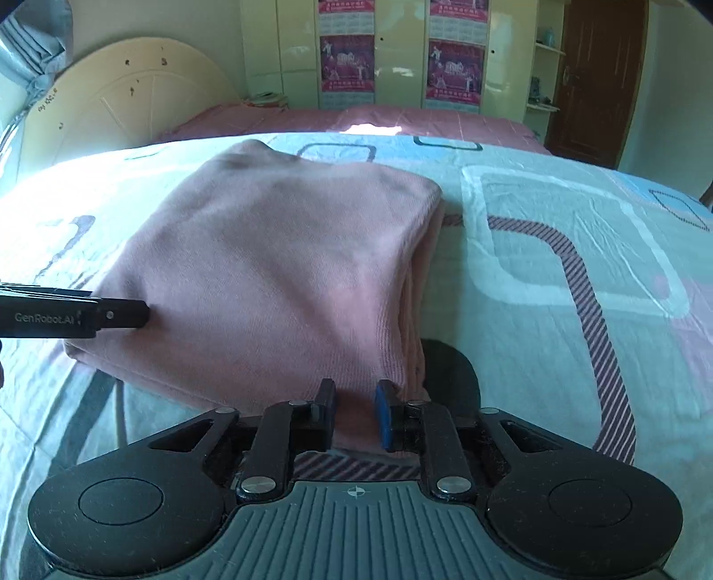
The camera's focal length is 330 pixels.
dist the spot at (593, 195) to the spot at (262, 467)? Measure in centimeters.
47.4

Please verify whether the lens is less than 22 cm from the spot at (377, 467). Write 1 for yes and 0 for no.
1

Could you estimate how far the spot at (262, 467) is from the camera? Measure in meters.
0.062

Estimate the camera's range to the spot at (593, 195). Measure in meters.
0.340

